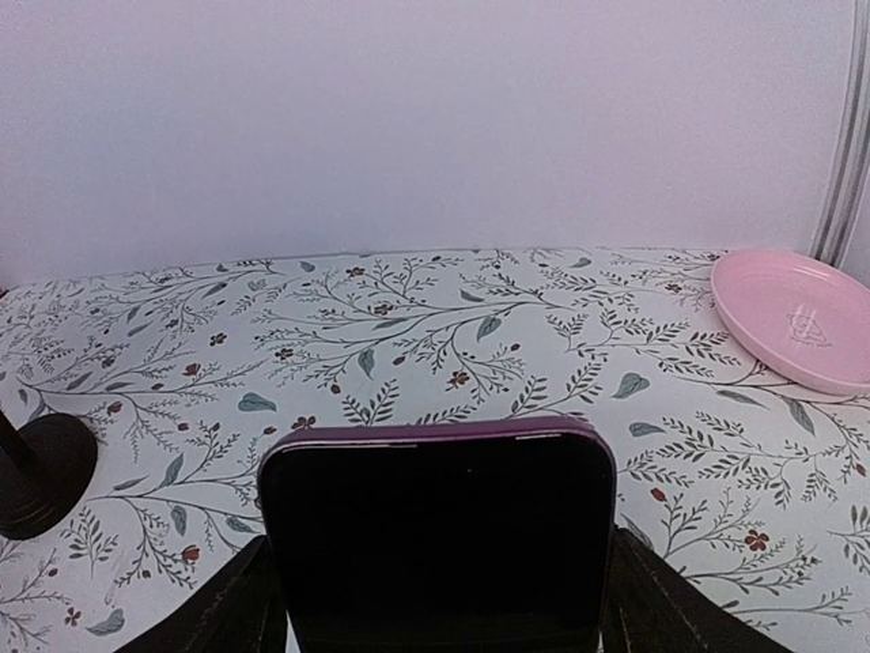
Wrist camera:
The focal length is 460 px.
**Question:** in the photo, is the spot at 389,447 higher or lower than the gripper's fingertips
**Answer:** Higher.

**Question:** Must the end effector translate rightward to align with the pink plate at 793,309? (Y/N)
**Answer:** Y.

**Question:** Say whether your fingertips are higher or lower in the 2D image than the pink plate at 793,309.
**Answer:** Lower.

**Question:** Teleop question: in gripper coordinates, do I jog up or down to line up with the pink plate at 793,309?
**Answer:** down

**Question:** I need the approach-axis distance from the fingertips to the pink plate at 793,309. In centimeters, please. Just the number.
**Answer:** 24.1

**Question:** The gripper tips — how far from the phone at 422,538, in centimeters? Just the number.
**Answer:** 1.8

